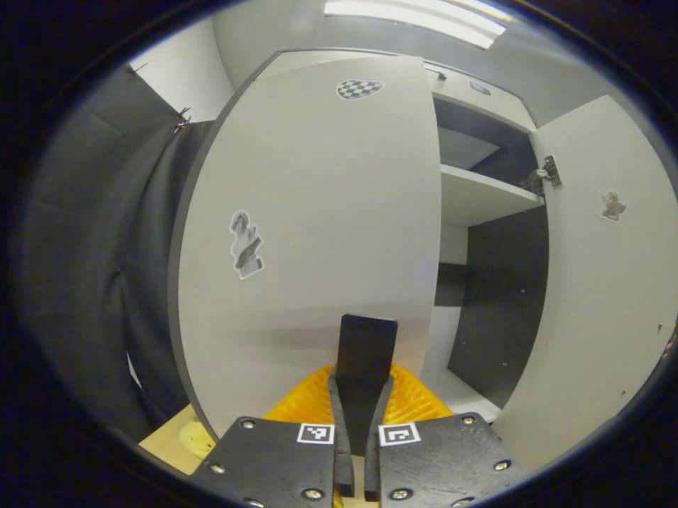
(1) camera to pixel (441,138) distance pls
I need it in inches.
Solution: I'd estimate 15.4 in.
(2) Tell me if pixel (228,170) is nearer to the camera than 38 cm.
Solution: Yes
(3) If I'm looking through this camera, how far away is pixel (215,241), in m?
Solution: Roughly 0.163 m from the viewpoint.
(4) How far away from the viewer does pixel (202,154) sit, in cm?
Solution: Estimated at 17.4 cm.
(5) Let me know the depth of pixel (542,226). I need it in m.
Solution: Its depth is about 0.261 m.
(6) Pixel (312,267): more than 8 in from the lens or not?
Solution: No
